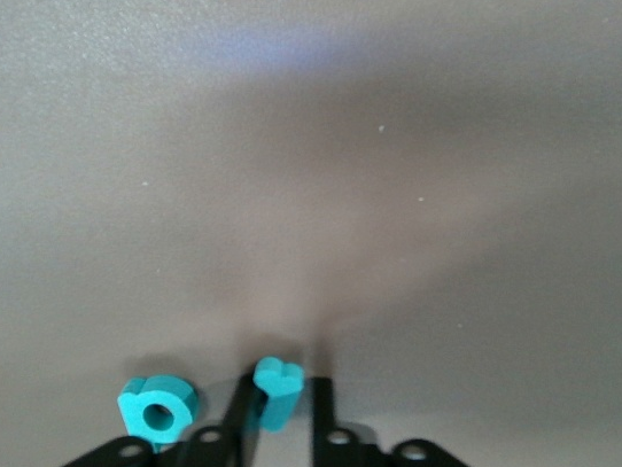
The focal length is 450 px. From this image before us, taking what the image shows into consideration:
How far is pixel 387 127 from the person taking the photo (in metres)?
0.125

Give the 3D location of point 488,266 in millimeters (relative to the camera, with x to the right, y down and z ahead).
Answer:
(56, 11, 139)

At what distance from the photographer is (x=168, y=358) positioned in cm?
15.4

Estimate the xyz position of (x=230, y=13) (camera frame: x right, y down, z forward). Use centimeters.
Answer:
(-2.1, -5.7, 11.6)

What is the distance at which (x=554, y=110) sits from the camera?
0.122 meters

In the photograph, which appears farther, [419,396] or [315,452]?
[419,396]

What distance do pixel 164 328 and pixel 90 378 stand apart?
36 mm

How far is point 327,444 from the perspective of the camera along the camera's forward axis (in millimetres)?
113

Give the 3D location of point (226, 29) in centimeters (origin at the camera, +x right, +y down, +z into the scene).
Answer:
(-2.2, -5.3, 11.7)

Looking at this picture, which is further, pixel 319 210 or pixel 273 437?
pixel 273 437

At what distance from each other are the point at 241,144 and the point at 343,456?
0.087 m

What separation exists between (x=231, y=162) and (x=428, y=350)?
9.0 centimetres

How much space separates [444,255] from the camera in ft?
0.452

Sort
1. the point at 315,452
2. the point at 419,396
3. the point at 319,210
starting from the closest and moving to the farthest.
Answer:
the point at 315,452 → the point at 319,210 → the point at 419,396

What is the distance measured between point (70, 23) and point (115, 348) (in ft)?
0.332

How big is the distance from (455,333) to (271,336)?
0.062 meters

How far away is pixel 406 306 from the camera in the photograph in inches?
5.69

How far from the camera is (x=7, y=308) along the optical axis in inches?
5.83

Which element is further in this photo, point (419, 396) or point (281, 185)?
point (419, 396)

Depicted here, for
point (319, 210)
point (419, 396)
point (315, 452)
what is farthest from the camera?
point (419, 396)

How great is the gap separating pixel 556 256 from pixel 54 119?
0.155 metres

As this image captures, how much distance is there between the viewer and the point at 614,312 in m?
0.144

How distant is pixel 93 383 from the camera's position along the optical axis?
15.8 centimetres
